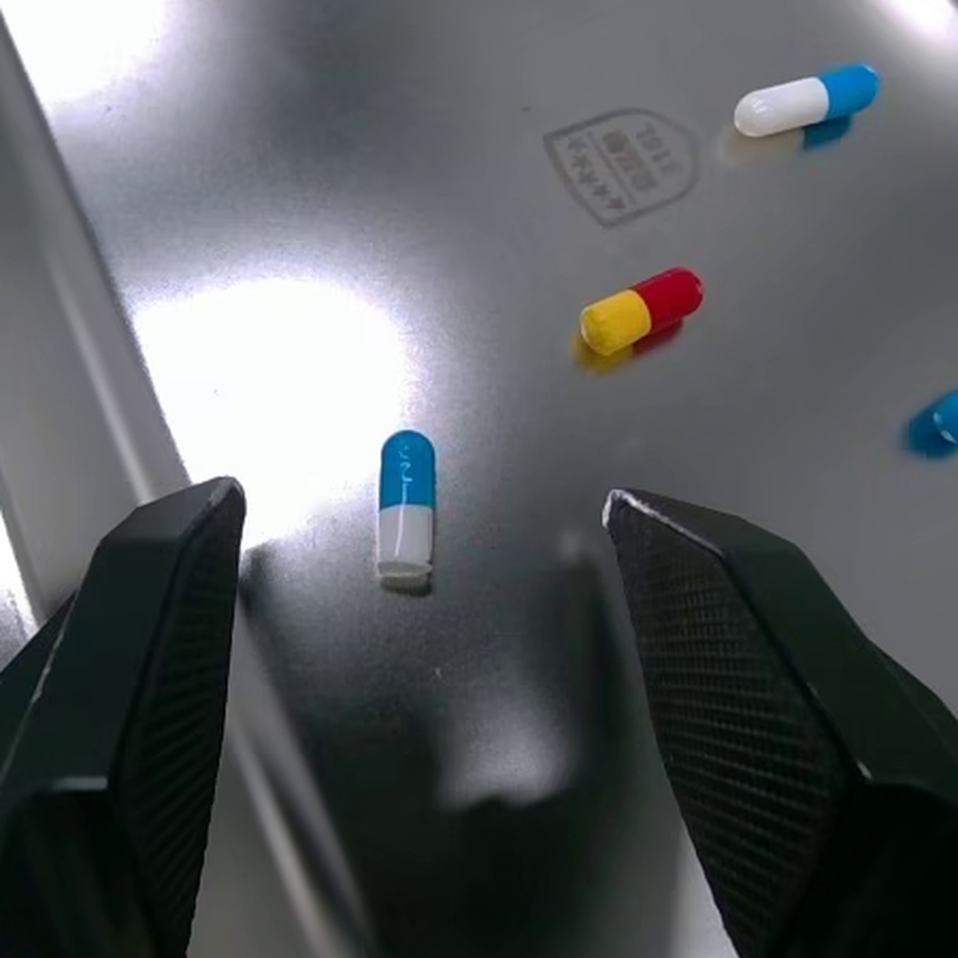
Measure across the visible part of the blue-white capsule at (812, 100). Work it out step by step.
Actual span ≈ 2.4 cm
Edges: (734, 122), (878, 82)
Span in pixels = √((878 - 734)² + (122 - 82)²) = 149 px
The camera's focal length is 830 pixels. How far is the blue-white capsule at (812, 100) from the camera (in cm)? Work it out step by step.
Distance = focal length × actual span / span in pixels = 830 × 2.4 / 149 = 13.4 cm
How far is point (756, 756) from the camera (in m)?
0.068
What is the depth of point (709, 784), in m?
0.079
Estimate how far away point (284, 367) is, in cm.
12.2
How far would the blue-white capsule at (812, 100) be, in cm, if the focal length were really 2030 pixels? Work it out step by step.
Distance = focal length × actual span / span in pixels = 2030 × 2.4 / 149 = 32.7 cm
